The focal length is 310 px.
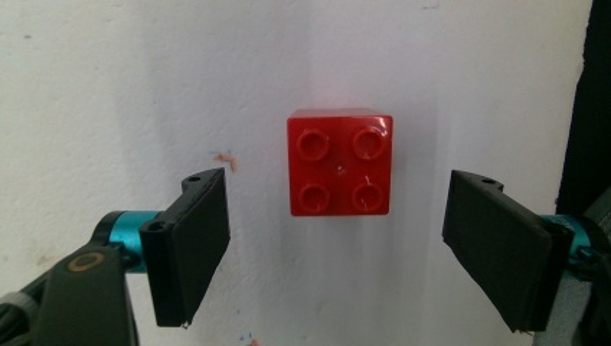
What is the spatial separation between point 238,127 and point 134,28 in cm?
5.7

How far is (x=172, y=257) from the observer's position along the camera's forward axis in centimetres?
6.8

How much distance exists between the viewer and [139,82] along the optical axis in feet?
0.429

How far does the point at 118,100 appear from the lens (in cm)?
13.3

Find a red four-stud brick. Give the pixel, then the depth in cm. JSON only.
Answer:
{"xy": [340, 163], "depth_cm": 9.5}

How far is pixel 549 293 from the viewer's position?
2.62 inches

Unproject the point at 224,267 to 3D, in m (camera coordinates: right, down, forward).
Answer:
(-0.039, 0.045, 0.150)

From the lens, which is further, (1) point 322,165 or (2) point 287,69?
(2) point 287,69

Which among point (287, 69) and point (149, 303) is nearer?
point (287, 69)

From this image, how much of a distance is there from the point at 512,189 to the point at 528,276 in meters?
0.081

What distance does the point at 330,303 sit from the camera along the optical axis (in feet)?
0.499

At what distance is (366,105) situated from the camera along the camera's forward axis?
0.425 ft

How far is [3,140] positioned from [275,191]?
0.124 meters

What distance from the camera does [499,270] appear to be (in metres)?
0.077

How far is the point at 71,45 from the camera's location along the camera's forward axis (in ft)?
0.421

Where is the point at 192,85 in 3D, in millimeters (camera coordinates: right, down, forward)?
(-47, -37, 130)

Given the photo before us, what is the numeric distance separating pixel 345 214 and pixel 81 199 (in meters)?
0.126
